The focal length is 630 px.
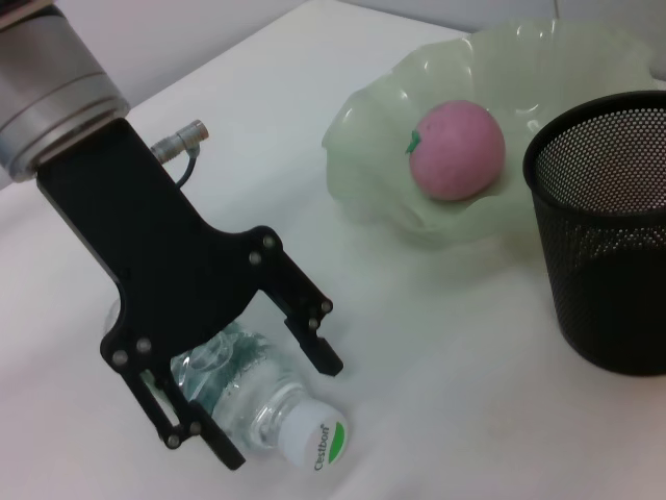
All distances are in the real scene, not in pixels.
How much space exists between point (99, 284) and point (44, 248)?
116mm

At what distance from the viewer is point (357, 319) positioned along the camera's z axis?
0.388 m

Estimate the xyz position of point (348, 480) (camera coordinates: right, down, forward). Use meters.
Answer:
(0.004, 0.113, 0.312)

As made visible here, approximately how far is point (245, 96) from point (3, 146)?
1.548 ft

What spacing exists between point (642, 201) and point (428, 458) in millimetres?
165

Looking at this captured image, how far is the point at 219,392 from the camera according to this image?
319mm

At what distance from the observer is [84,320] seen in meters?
0.489

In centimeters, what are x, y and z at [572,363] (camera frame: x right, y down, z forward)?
(11.5, 5.5, 31.4)

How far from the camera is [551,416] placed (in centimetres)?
29.9

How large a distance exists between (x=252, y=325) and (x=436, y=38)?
1.189ft

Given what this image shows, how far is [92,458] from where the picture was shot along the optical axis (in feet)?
1.258

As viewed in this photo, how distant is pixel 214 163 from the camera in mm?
599

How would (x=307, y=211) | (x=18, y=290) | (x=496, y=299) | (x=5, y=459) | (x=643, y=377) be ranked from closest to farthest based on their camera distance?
(x=643, y=377) < (x=496, y=299) < (x=5, y=459) < (x=307, y=211) < (x=18, y=290)

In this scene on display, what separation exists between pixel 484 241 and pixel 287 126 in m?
0.273

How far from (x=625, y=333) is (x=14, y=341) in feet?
1.460

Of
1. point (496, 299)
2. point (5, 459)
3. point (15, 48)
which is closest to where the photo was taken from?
point (15, 48)

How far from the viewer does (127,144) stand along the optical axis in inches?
9.62

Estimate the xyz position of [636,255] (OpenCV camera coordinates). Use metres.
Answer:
(0.115, 0.002, 0.247)

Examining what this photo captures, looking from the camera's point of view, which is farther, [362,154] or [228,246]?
[362,154]

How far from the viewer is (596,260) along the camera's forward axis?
0.257 meters

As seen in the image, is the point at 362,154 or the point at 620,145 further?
the point at 362,154

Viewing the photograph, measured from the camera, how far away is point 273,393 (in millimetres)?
313

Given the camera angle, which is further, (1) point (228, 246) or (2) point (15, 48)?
(1) point (228, 246)
